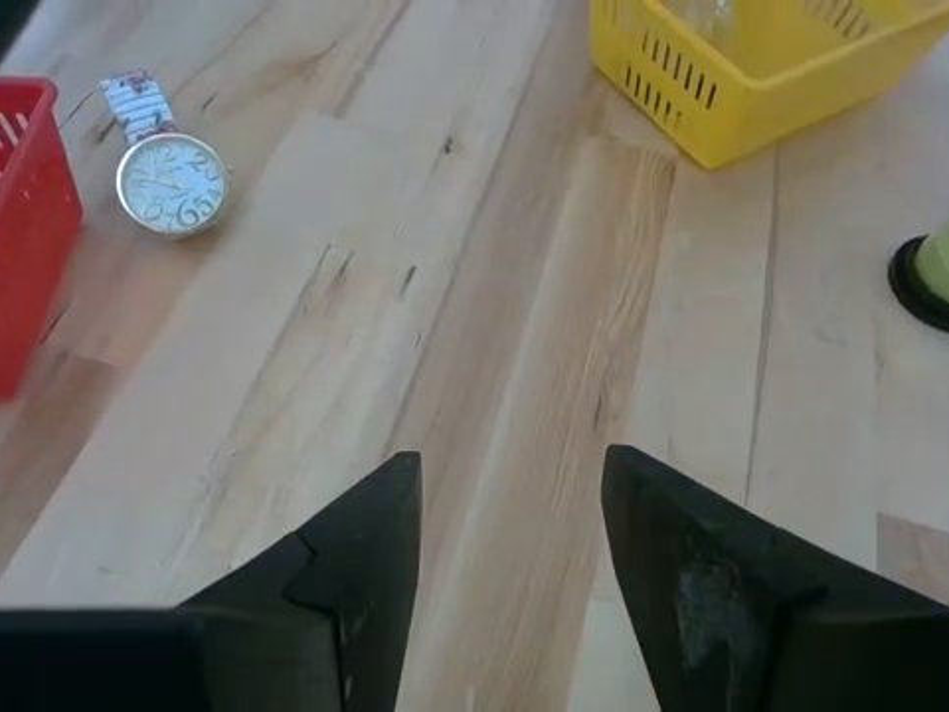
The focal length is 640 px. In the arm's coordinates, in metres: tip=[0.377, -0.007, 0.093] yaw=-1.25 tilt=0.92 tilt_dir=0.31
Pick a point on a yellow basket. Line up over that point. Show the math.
Yellow basket: pixel (793, 40)
Going straight down, the gripper lands at: (488, 606)
Offset right in the picture ≈ 0.169 m
Offset up in the picture ≈ 0.285 m
Picture right, in the arm's axes = (cos(yaw), sin(yaw)) = (cos(-1.25), sin(-1.25)) = (0.315, -0.949)
Picture up, in the arm's axes = (-sin(yaw), cos(yaw)) = (0.949, 0.315)
Move = offset right × picture right + offset up × picture up = 0.169 × (0.315, -0.949) + 0.285 × (0.949, 0.315) = (0.324, -0.071) m
New position = tip + move = (0.377, -0.007) + (0.324, -0.071) = (0.701, -0.078) m
Distance to move = √(0.324² + (-0.071)²) = 0.332 m
Lined up already (within 0.02 m)? 0.332 ≥ 0.02, so no
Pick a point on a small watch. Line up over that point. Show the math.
Small watch: pixel (172, 175)
Going straight down, the gripper lands at: (488, 606)
Offset right in the picture ≈ -0.122 m
Offset up in the picture ≈ 0.153 m
Picture right, in the arm's axes = (cos(yaw), sin(yaw)) = (cos(-1.25), sin(-1.25)) = (0.315, -0.949)
Picture up, in the arm's axes = (-sin(yaw), cos(yaw)) = (0.949, 0.315)
Move = offset right × picture right + offset up × picture up = -0.122 × (0.315, -0.949) + 0.153 × (0.949, 0.315) = (0.107, 0.164) m
New position = tip + move = (0.377, -0.007) + (0.107, 0.164) = (0.484, 0.157) m
Distance to move = √(0.107² + 0.164²) = 0.196 m
Lined up already (within 0.02 m)? 0.196 ≥ 0.02, so no
